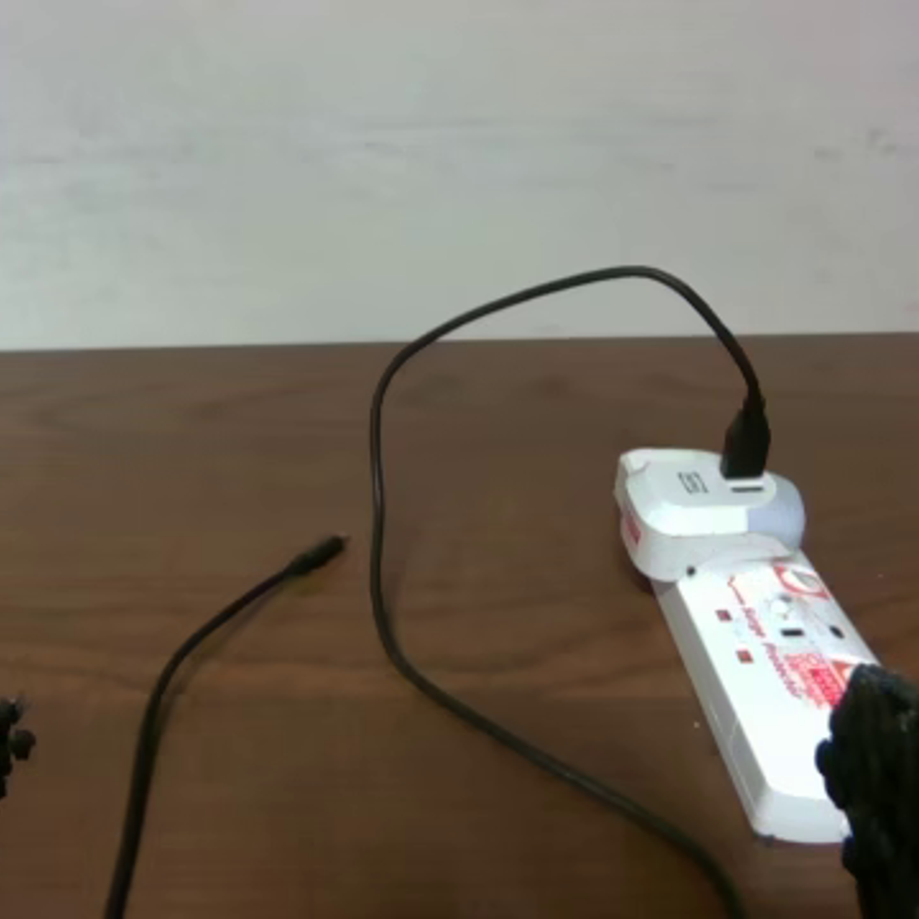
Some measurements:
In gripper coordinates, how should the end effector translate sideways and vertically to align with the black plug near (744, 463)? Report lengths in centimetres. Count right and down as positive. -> (14.2, 7.4)
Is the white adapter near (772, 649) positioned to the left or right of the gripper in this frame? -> right
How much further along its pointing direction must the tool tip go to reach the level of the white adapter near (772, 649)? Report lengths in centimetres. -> 17.7
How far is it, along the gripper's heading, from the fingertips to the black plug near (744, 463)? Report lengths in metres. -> 0.240
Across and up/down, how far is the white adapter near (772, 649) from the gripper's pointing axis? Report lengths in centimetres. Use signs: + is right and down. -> (13.7, 12.1)
